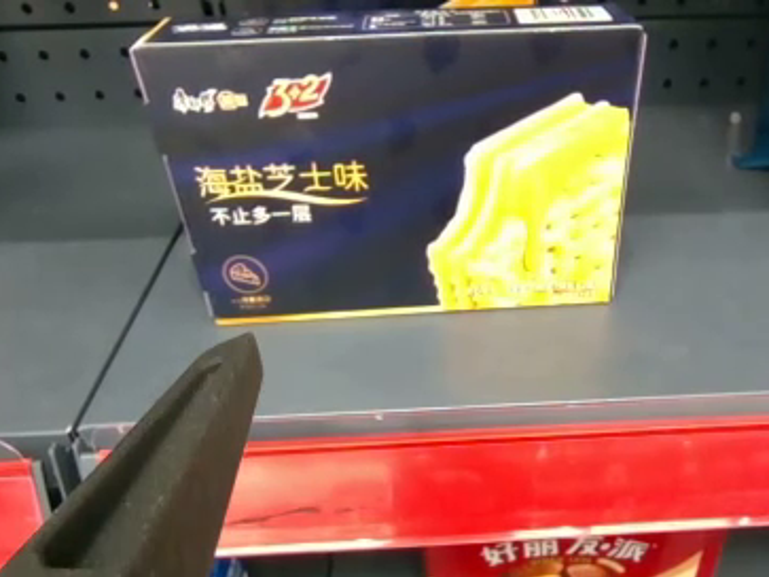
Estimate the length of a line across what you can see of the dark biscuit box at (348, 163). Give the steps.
Real size ~ 16.9 cm
Edges: (170, 174), (629, 148)
Size in pixels = sqrt((629 - 170)**2 + (174 - 148)**2) = 460 px
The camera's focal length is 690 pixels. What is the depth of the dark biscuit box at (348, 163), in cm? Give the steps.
Distance = focal length * real size / size in pixels = 690 * 16.9 / 460 = 25.3 cm
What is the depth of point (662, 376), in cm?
25.1
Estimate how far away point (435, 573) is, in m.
0.61
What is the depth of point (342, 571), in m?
0.66
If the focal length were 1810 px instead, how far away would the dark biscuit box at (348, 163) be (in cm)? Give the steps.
Distance = focal length * real size / size in pixels = 1810 * 16.9 / 460 = 66.5 cm
